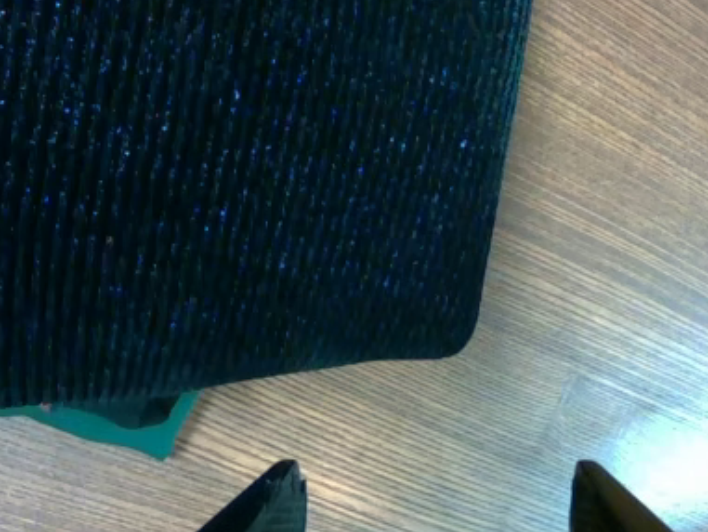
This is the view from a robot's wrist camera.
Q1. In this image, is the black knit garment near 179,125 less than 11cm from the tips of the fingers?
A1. yes

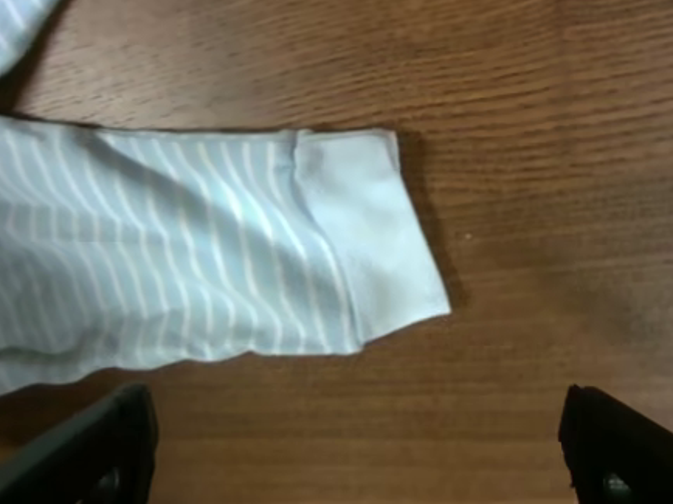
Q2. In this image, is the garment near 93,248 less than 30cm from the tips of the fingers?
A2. yes

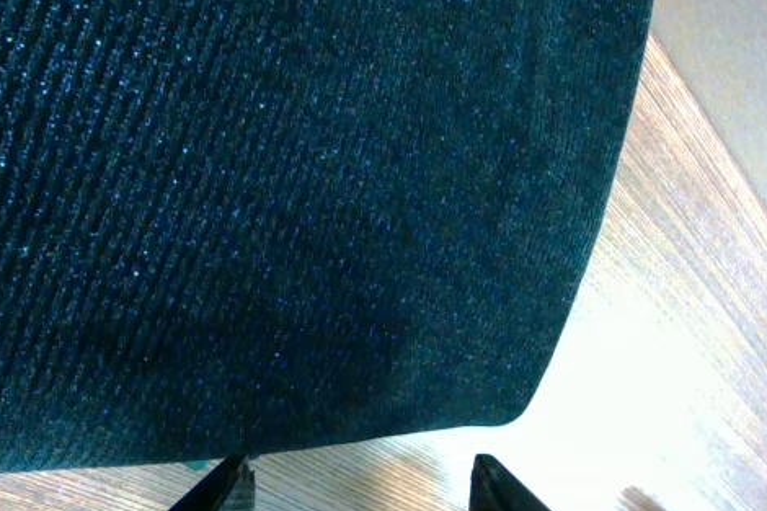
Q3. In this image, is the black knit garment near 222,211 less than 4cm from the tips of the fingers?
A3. no

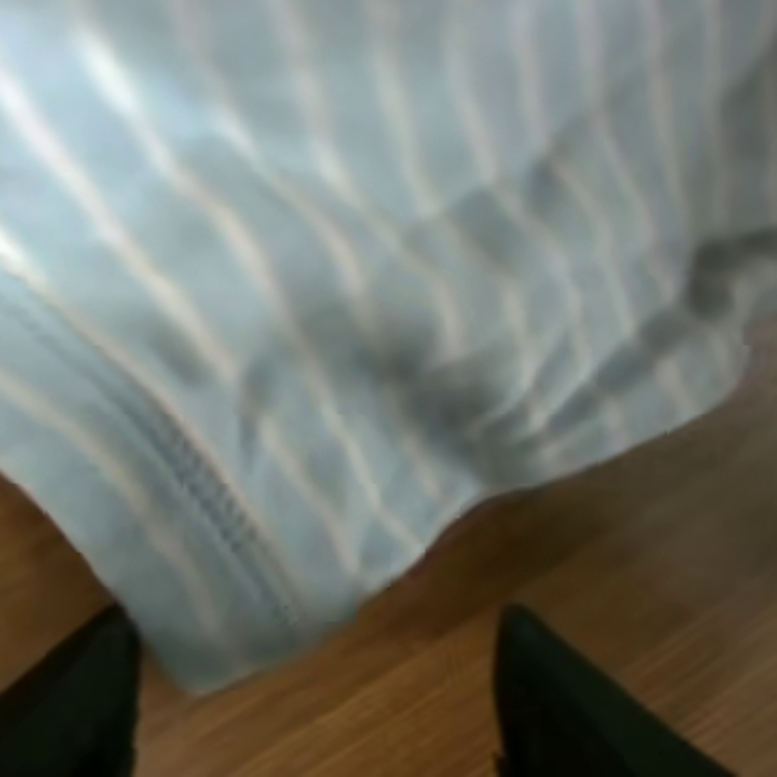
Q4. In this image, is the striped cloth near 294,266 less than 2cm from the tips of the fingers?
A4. no

